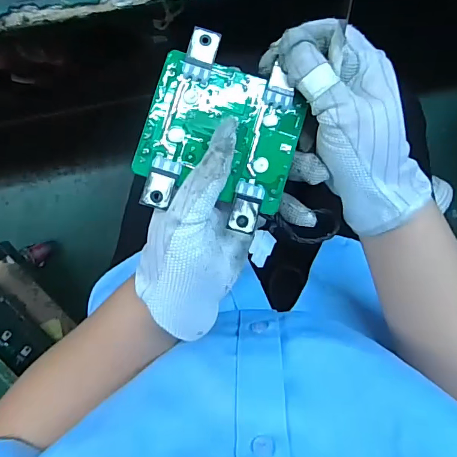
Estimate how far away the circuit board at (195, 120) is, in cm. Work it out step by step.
Endpoints: (215, 32), (162, 210)
Real size ≈ 10.3 cm
Size in pixels = √((215 - 162)² + (210 - 32)²) = 186 px
Focal length ≈ 420 px
Depth = focal length × real size / size in pixels = 420 × 10.3 / 186 = 23.3 cm
